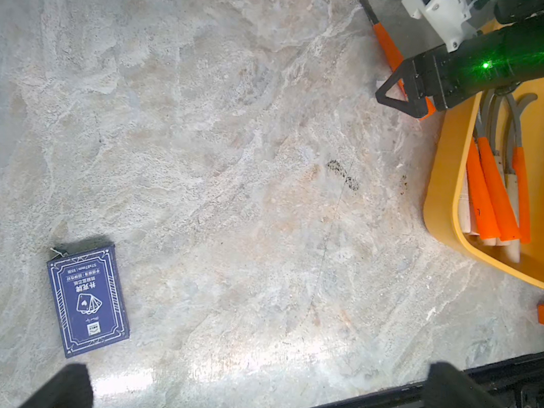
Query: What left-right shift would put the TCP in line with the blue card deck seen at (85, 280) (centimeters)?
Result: Should be 17.0 centimetres to the left.
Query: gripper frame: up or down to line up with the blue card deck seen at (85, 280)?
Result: The gripper should go down.
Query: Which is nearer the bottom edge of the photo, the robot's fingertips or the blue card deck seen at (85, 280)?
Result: The robot's fingertips are closer to the bottom edge than the blue card deck seen at (85, 280).
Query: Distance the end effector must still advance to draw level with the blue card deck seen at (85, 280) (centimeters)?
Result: 20.0 centimetres ahead.
